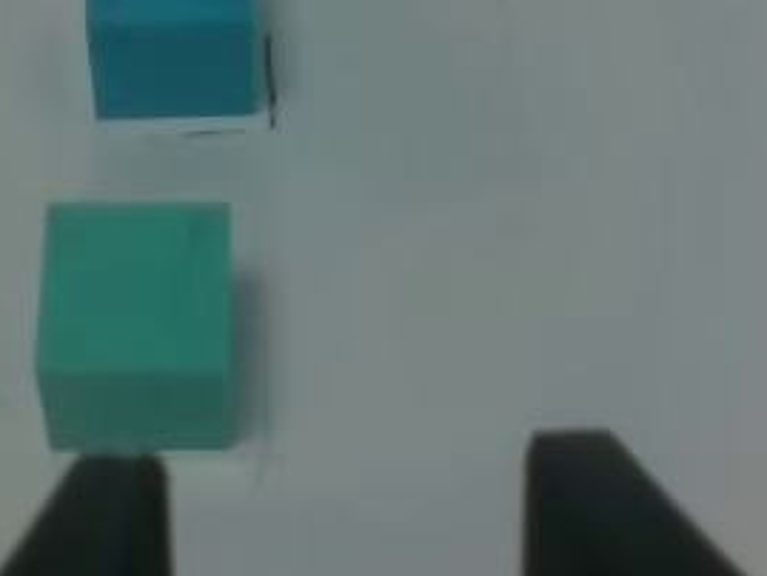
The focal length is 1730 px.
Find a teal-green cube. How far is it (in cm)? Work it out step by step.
Location: (138, 343)
Edges: (38, 327), (232, 327)
Size in the image = 232 - 38 = 194 px
Physical size ≈ 4.0 cm
Depth = focal length × physical size / size in the image = 1730 × 4.0 / 194 = 35.7 cm
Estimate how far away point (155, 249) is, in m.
0.372
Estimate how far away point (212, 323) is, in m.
0.363
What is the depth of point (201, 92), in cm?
43.1
